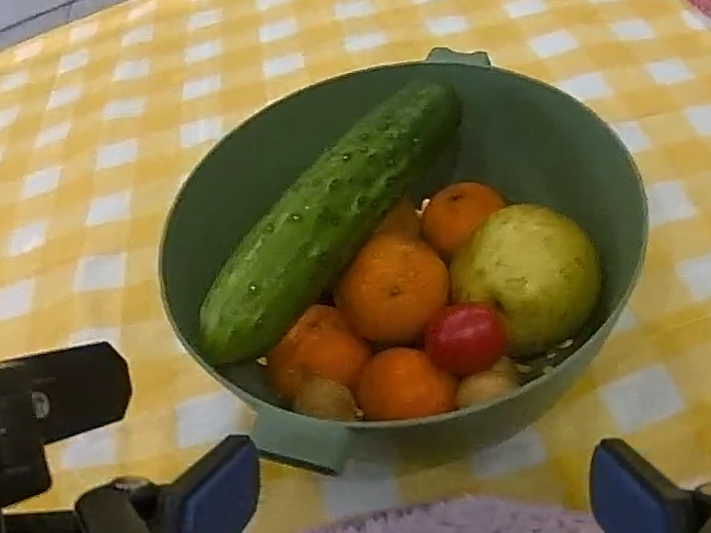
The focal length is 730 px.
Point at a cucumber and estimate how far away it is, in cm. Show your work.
Location: (320, 221)
Edge pixels: (290, 187), (357, 249)
Span in the image = √((357 - 290)² + (249 - 187)²) = 91 px
True span ≈ 3.4 cm
Depth = focal length · true span / span in the image = 730 · 3.4 / 91 = 27.3 cm
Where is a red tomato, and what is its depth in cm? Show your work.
Location: (467, 335)
Edge pixels: (425, 340), (506, 340)
Span in the image = 506 - 425 = 81 px
True span ≈ 3.1 cm
Depth = focal length · true span / span in the image = 730 · 3.1 / 81 = 27.9 cm
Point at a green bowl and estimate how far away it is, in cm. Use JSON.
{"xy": [526, 137], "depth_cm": 33.3}
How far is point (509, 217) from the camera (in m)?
0.29
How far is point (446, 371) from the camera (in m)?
0.28
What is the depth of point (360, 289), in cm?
28.4
